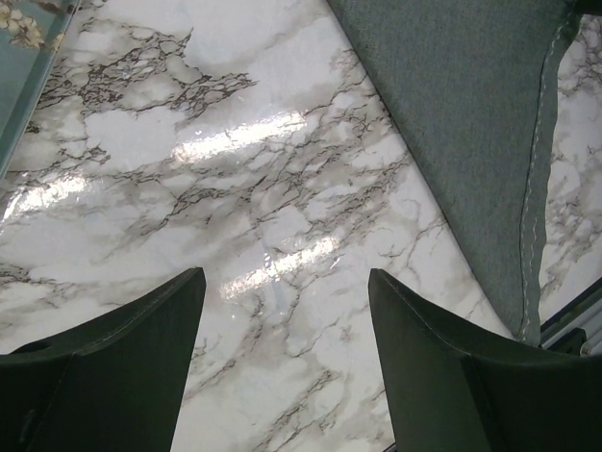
Depth estimate for the point at (163, 430), please. A rough figure will do. 107 millimetres.
Looking at this photo, what's the depth of the point at (246, 364)? A rough figure will do. 308 millimetres.
Determine whether the point at (482, 318) is positioned at a distance of less than 200 millimetres from the camera. Answer yes or no. No.
The point at (40, 223) is how far from the camera? A rough figure will do. 237 millimetres.
